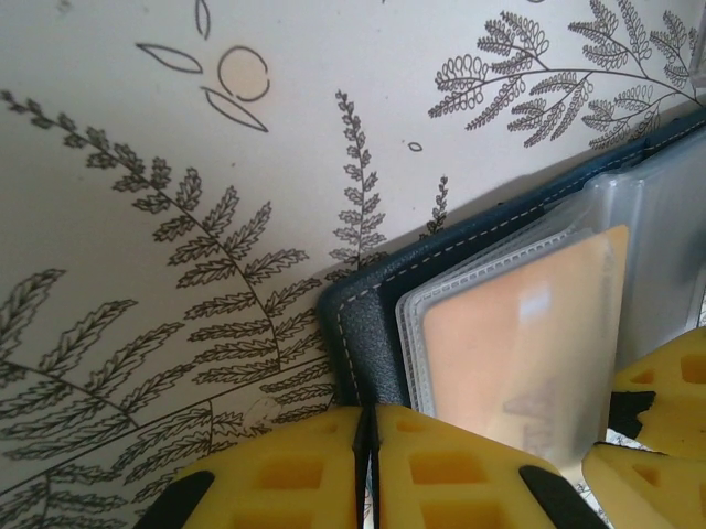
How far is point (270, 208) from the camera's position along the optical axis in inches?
2.72

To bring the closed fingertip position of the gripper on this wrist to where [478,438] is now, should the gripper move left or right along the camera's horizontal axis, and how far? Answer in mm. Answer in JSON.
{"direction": "right", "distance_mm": 18}

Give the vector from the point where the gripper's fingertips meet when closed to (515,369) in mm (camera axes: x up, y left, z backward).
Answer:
(10, -35, -7)

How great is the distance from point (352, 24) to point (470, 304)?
0.055m

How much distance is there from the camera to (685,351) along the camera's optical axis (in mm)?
123

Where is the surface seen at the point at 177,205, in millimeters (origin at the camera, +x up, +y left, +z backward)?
(9, 26, -61)

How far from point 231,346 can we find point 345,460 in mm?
26

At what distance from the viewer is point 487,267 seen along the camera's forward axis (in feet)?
0.285

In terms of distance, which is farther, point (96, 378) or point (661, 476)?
point (661, 476)

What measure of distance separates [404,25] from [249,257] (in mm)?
46

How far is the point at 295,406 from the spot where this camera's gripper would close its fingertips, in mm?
18

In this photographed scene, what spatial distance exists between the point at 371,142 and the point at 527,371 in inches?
2.64

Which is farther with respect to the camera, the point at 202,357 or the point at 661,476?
the point at 661,476

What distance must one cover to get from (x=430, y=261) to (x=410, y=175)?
0.057 ft

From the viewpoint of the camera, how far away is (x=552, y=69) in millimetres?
93

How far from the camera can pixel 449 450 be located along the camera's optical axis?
0.227 feet

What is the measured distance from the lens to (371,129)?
0.243 feet

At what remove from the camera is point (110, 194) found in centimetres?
5.6

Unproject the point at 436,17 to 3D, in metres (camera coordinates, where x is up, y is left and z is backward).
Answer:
(0.043, -0.014, -0.074)

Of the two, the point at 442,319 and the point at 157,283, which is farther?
the point at 442,319

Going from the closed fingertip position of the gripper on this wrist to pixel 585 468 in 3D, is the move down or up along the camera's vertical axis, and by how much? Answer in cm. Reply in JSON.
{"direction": "down", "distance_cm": 2.4}

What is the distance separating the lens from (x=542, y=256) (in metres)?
0.092

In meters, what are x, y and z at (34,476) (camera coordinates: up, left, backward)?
(-0.031, 0.047, -0.062)

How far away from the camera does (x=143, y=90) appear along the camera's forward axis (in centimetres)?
5.5

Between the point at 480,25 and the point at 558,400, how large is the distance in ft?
0.307
